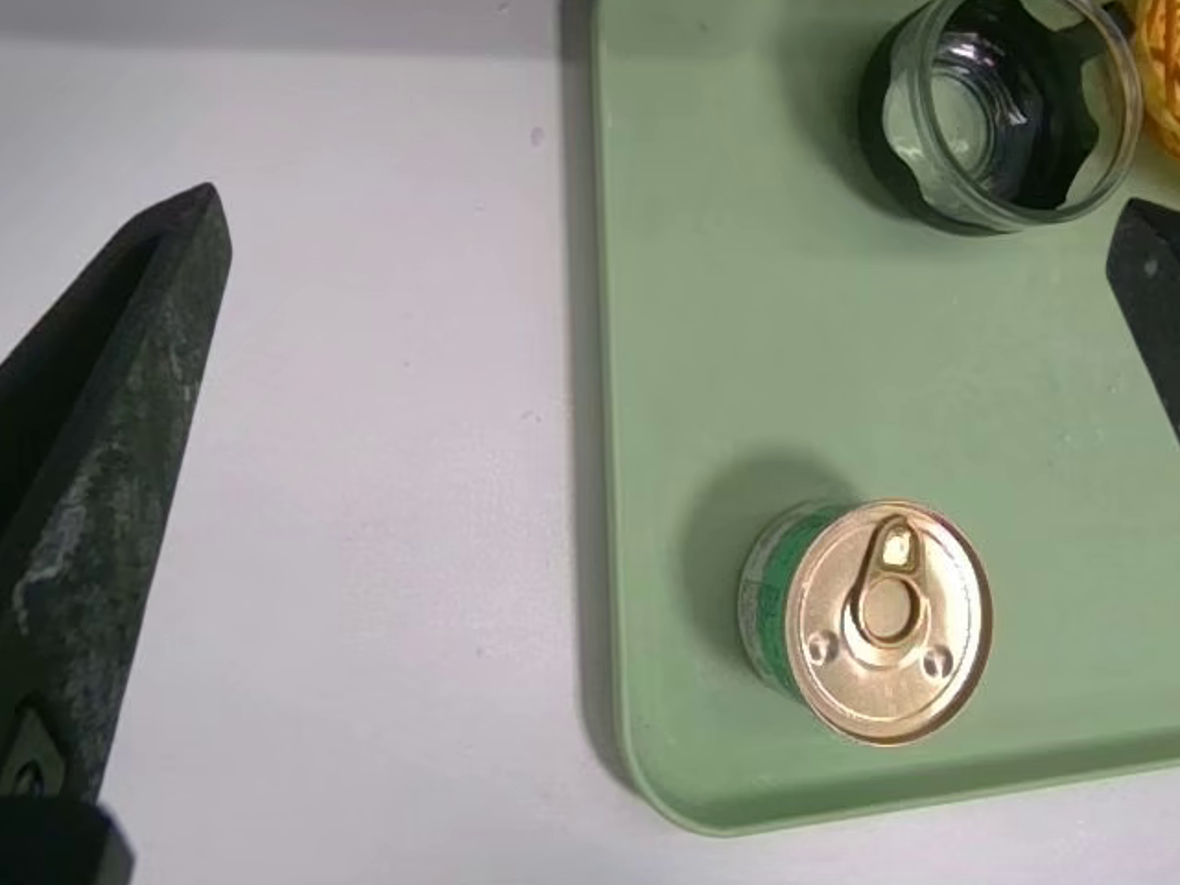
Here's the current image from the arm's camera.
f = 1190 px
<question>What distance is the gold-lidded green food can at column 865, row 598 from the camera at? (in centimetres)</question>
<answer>32 centimetres</answer>
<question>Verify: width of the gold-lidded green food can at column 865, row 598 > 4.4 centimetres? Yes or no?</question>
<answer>Yes</answer>
